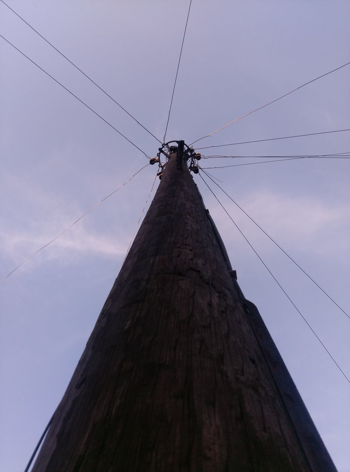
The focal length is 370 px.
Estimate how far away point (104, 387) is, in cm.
133.1
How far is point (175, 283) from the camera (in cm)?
161.9
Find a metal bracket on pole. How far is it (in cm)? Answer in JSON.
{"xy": [180, 155], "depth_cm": 373.6}
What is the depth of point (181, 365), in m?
1.356
